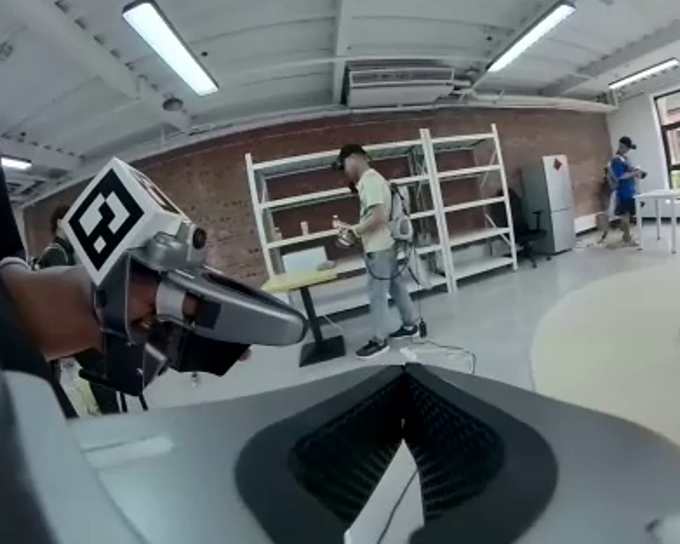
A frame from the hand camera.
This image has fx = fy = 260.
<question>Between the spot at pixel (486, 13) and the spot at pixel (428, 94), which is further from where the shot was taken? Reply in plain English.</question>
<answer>The spot at pixel (428, 94), it's more distant.</answer>
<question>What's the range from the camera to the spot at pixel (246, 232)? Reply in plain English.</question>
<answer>It's about 3.39 metres away.</answer>
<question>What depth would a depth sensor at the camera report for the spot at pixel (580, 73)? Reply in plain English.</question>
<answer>The spot at pixel (580, 73) sits about 2.19 metres away.</answer>
